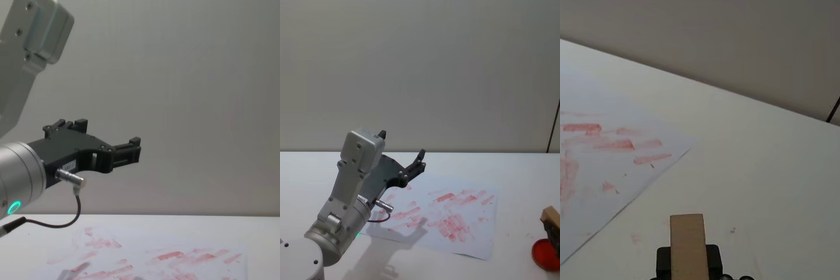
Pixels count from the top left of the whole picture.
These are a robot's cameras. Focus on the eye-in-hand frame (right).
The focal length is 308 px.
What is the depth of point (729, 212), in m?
0.303
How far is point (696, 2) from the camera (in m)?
0.374
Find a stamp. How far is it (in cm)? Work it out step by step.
Location: (688, 263)
Opposite edges: (671, 265), (706, 263)
Apparent size = sqrt((706 - 671)**2 + (265 - 263)**2) = 35 px
Physical size ~ 1.7 cm
Depth = focal length * physical size / apparent size = 308 * 1.7 / 35 = 15.0 cm
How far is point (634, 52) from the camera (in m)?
0.465
